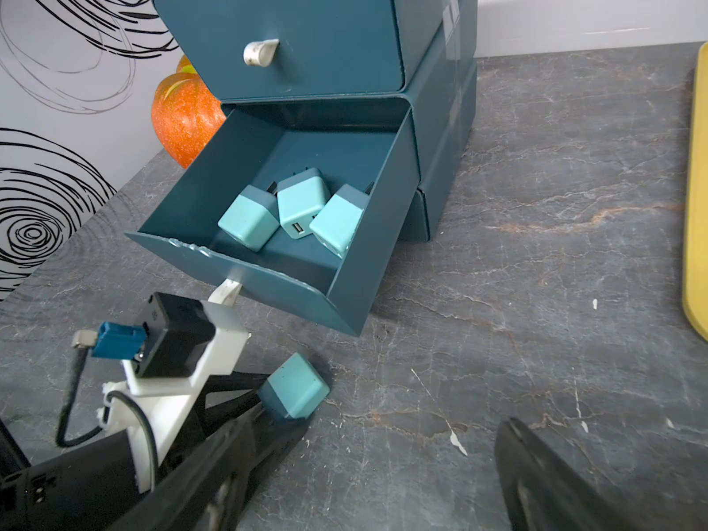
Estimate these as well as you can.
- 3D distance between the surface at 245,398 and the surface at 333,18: 26.9 centimetres
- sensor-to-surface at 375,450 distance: 22.4 centimetres
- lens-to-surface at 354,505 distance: 21.1 centimetres
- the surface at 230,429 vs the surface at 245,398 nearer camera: The surface at 230,429
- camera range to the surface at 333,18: 17.4 centimetres
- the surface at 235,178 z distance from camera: 30.2 centimetres
